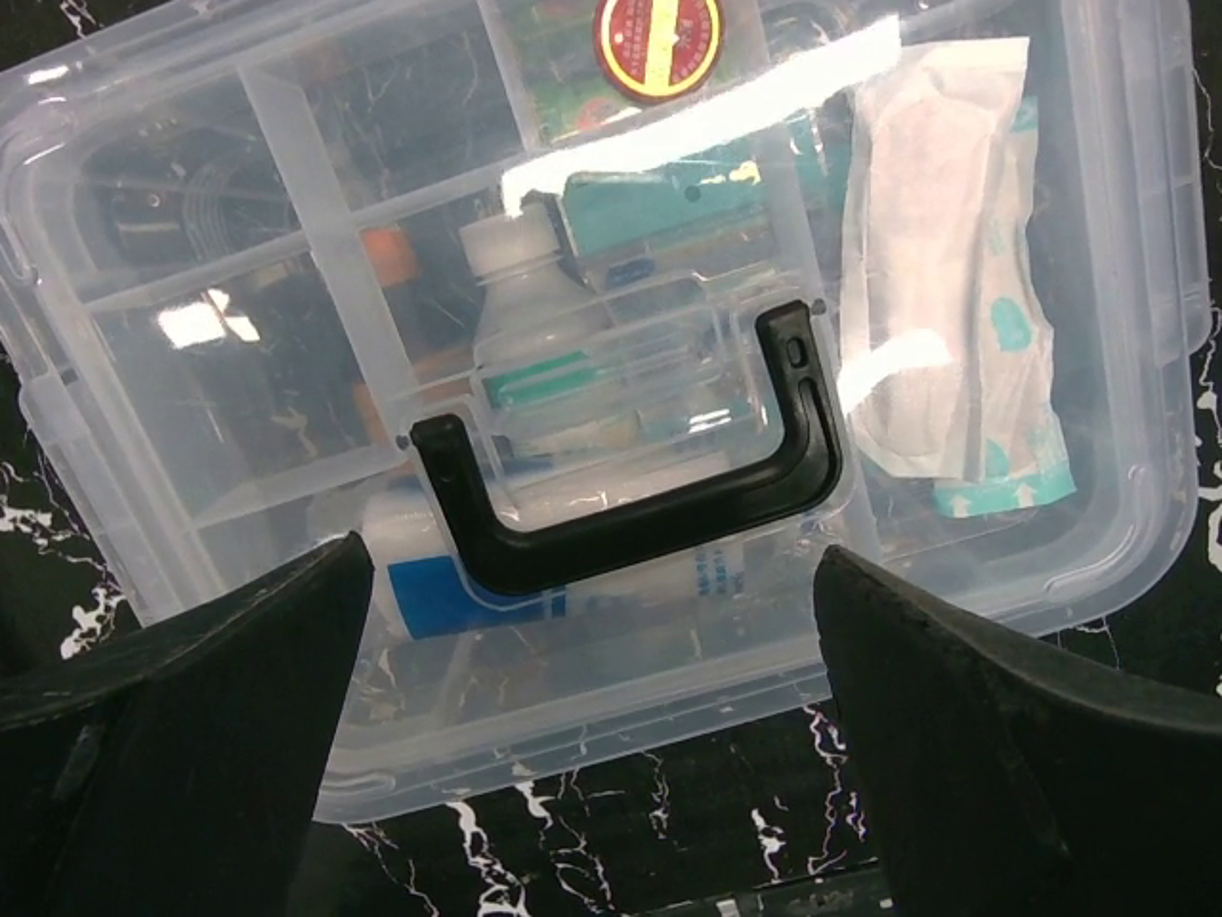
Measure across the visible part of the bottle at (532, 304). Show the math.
True span ≈ 4.6 cm
Edges: (510, 217), (571, 452)
Span in pixels = √((571 - 510)² + (452 - 217)²) = 243 px
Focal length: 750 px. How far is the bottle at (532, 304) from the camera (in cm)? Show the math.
Distance = focal length · true span / span in pixels = 750 · 4.6 / 243 = 14.2 cm
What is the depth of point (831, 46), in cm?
12.8
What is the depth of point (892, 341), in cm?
14.1
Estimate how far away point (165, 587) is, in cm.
16.2
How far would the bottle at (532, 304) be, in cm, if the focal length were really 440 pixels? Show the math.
Distance = focal length · true span / span in pixels = 440 · 4.6 / 243 = 8.3 cm
